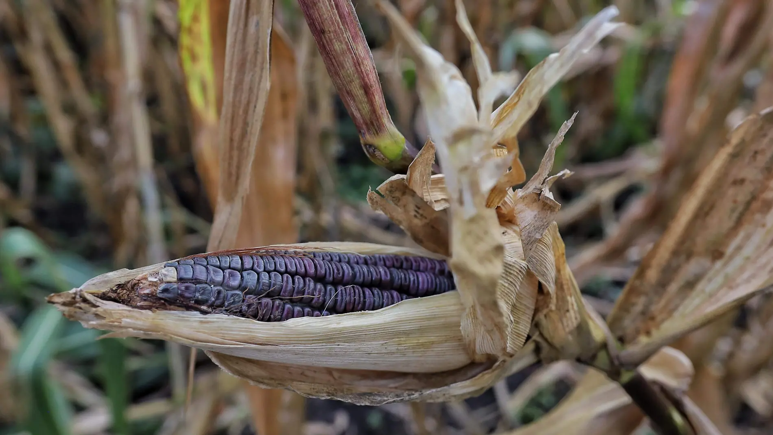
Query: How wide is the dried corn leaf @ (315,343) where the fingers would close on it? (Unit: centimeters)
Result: 6.0 centimeters
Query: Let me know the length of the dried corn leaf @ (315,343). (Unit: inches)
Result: 7.5 inches
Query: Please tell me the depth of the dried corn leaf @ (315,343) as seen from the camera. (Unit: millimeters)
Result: 206 millimeters
